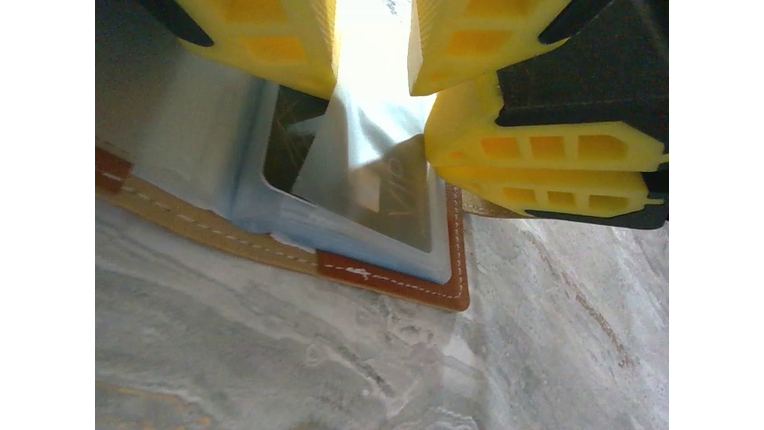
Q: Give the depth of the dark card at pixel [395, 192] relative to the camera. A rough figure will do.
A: 10 centimeters
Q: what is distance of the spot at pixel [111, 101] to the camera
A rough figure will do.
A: 6 centimeters
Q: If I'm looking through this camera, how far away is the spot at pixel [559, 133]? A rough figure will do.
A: 8 centimeters
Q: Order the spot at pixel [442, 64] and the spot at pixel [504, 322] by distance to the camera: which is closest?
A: The spot at pixel [442, 64]
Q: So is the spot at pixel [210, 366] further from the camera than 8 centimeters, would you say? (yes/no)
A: No
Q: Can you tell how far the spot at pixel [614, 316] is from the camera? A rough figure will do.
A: 22 centimeters
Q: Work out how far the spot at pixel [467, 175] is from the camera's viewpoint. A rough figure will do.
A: 11 centimeters
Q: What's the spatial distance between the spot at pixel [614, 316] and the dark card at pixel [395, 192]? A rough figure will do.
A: 20 centimeters
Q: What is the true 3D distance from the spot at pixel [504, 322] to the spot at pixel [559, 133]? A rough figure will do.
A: 8 centimeters
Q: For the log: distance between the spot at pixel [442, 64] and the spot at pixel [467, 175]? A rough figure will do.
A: 5 centimeters
